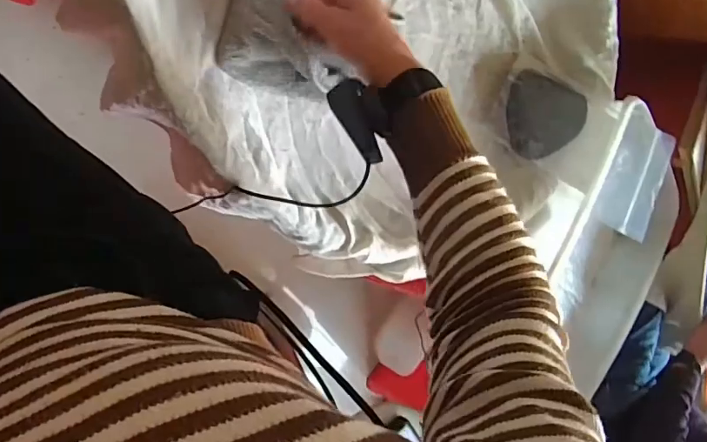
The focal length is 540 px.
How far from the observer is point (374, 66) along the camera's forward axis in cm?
44.5

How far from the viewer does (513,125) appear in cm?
70.7

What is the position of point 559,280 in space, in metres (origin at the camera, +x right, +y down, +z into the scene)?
(0.325, 0.089, 0.783)

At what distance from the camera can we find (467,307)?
389mm

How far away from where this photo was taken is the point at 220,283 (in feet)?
1.344

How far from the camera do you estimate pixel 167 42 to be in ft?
1.332

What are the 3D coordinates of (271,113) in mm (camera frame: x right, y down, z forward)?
(-81, -109, 533)

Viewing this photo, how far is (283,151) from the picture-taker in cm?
53.3

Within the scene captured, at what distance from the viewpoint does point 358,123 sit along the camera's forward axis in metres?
0.436

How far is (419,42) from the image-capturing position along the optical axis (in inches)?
24.47

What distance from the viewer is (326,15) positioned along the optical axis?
45.8 centimetres

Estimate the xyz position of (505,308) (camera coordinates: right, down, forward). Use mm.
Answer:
(107, 58, 356)
